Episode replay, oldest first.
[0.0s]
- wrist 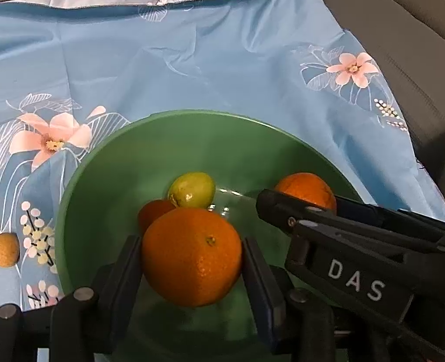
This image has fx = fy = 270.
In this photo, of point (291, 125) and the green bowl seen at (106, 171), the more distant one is point (291, 125).
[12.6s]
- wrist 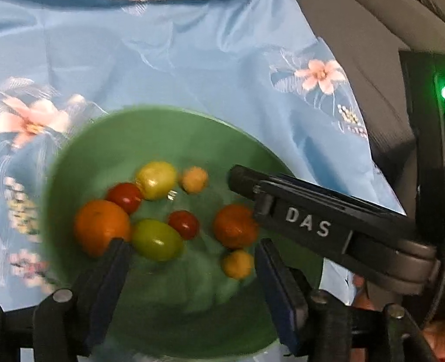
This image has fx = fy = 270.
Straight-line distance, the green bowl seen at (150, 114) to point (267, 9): 53.0 cm.
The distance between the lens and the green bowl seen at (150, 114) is 22.2 cm.
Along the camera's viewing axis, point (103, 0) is 39.7 cm out.
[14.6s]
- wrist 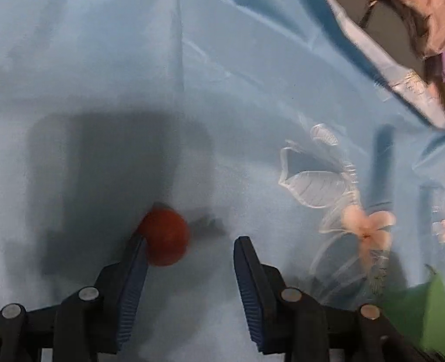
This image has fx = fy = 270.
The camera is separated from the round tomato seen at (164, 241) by 12.4 cm.
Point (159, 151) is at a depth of 12.9 cm.
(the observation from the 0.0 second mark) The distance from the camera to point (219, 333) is 17.0 cm.
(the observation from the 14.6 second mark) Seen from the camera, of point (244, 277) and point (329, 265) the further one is point (329, 265).
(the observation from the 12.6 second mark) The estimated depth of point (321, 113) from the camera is 48.2 cm.
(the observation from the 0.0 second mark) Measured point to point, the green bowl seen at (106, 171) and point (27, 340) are 12.5 cm apart.
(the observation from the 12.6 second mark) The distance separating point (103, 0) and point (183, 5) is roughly 16.7 cm.
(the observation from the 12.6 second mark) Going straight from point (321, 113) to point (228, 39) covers 26.8 cm.
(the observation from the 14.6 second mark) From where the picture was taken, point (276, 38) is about 33.8 cm away.
